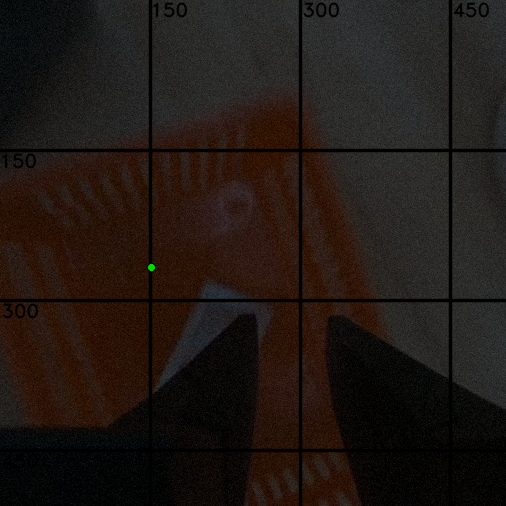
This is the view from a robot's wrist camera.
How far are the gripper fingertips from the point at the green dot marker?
approx. 10.0 cm

